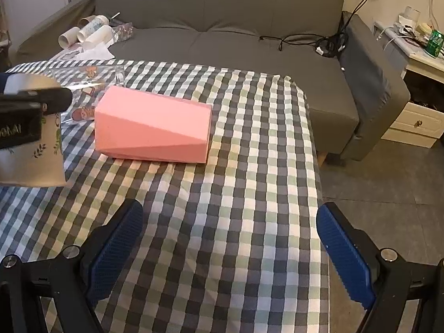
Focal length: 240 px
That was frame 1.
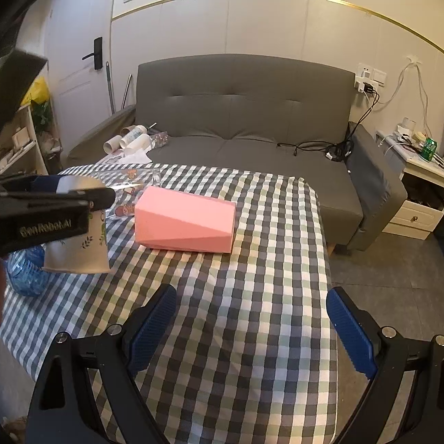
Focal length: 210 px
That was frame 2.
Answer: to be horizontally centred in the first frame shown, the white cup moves right.
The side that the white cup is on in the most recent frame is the left.
